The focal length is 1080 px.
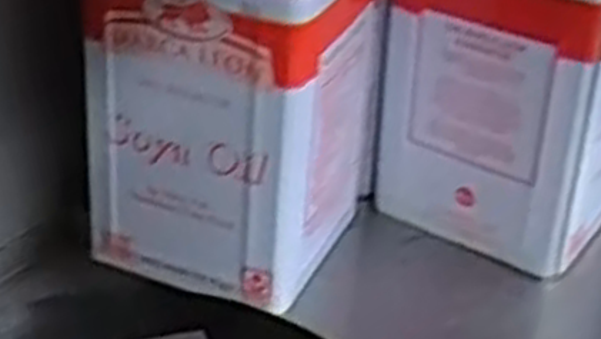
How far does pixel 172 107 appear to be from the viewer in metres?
1.036

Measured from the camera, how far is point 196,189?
1071mm

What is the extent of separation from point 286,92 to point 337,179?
22.8 centimetres

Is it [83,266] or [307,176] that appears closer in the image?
[307,176]

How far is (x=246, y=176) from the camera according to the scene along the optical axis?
1.044 metres

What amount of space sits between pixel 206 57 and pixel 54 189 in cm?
29.7

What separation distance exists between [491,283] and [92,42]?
1.784ft

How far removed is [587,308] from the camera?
4.131 ft

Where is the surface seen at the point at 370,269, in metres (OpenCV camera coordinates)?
(0.085, 0.122, 1.325)

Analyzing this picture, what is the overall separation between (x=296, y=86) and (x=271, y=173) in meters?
0.091

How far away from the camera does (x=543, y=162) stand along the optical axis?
1.167m

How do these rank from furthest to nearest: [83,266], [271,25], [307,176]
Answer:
1. [83,266]
2. [307,176]
3. [271,25]

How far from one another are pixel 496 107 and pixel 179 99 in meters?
0.350

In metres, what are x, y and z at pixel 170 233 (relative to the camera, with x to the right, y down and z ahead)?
(-0.133, 0.066, 1.103)

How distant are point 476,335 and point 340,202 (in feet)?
0.770

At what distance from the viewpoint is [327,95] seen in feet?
3.511

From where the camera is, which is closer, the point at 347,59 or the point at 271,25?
the point at 271,25

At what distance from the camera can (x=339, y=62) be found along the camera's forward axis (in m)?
1.062

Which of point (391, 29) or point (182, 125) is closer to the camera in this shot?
point (182, 125)

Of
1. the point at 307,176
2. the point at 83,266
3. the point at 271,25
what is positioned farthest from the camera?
the point at 83,266

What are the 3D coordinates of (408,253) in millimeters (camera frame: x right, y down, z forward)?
(130, 101, 1302)

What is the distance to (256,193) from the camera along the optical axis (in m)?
1.048

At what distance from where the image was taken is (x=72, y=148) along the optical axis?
1181 mm
